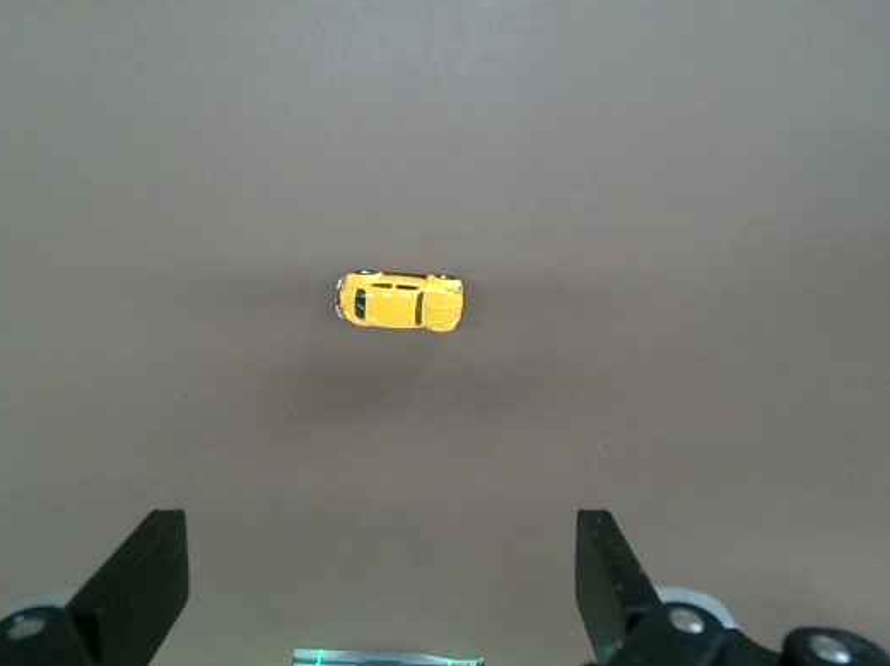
From the lens, the yellow beetle car is about 55.5 centimetres away.
A grasp on the yellow beetle car requires a jaw opening of about 4.7 centimetres.
The actual length of the yellow beetle car is close to 11.0 centimetres.
